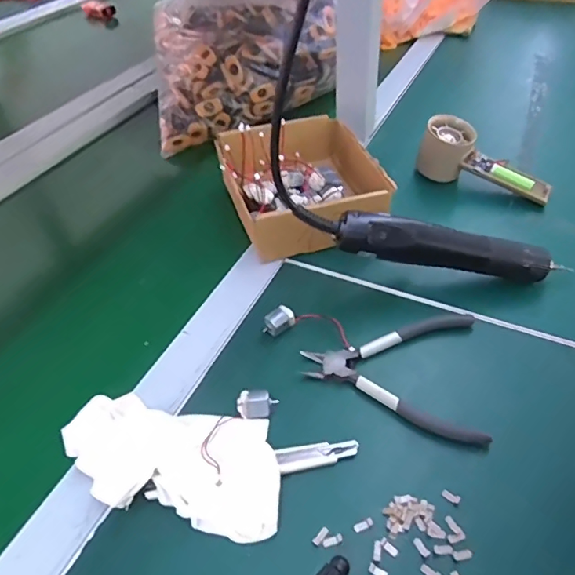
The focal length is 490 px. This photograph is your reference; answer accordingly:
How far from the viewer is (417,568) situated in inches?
11.52

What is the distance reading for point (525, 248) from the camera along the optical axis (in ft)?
1.387

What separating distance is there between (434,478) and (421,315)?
0.489 feet

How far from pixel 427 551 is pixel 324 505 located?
70 mm

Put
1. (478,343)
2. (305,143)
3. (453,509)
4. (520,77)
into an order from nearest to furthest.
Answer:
(453,509) → (478,343) → (305,143) → (520,77)

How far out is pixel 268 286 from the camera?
0.459 metres

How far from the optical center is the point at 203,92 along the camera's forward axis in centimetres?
63.6

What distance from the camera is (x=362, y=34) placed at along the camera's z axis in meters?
0.549

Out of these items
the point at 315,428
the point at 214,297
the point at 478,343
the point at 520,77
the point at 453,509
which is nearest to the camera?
the point at 453,509

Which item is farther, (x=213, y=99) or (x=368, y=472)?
(x=213, y=99)

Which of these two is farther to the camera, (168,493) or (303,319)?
(303,319)

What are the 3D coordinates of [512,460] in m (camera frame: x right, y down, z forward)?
(0.164, 0.126, 0.336)

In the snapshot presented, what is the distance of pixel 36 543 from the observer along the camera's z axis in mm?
325

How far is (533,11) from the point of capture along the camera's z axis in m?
0.946

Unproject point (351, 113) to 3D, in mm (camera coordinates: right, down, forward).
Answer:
(82, -220, 609)

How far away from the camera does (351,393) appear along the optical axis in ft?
1.234

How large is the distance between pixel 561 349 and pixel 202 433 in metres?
0.298

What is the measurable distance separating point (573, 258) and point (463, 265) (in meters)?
0.123

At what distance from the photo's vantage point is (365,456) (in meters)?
0.342

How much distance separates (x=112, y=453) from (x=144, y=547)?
0.067 m

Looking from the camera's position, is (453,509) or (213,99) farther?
(213,99)

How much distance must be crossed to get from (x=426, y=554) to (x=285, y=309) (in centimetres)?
21.1

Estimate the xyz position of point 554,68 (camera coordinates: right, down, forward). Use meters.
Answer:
(0.431, -0.353, 0.733)
